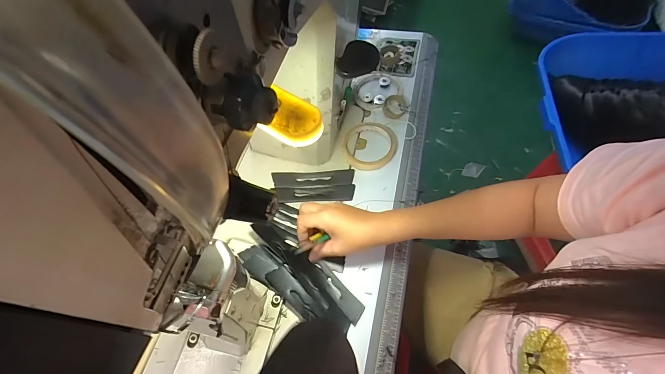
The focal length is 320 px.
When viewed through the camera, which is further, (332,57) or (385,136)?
(385,136)

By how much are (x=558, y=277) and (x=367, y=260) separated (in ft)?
0.771

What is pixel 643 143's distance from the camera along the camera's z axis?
309 millimetres

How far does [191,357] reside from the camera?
1.267ft

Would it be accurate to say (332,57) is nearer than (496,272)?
Yes

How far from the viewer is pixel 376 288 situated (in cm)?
43.1

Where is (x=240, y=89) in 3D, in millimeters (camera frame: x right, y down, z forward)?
(-34, -36, 118)

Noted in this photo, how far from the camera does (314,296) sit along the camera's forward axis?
0.425 meters

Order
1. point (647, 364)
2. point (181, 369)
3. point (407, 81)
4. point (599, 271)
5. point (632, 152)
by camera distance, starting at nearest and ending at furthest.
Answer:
1. point (647, 364)
2. point (599, 271)
3. point (632, 152)
4. point (181, 369)
5. point (407, 81)

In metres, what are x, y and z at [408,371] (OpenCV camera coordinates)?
(0.128, 0.309, 0.539)

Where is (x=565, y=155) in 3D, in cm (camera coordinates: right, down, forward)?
(45.4, -6.2, 62.7)

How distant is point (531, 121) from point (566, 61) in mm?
711

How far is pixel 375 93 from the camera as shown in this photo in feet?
1.982

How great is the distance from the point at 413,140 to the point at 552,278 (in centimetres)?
32.8

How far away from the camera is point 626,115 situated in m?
0.695

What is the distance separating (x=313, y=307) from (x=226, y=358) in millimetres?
119

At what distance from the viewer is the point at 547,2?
1.406 m

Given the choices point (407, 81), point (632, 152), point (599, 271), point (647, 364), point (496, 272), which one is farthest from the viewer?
point (407, 81)

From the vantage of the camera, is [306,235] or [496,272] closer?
[306,235]

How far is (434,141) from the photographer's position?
144.9 cm

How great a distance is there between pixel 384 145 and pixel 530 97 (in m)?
1.237

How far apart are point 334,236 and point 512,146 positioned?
1.234 metres

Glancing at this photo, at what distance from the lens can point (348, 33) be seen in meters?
0.645
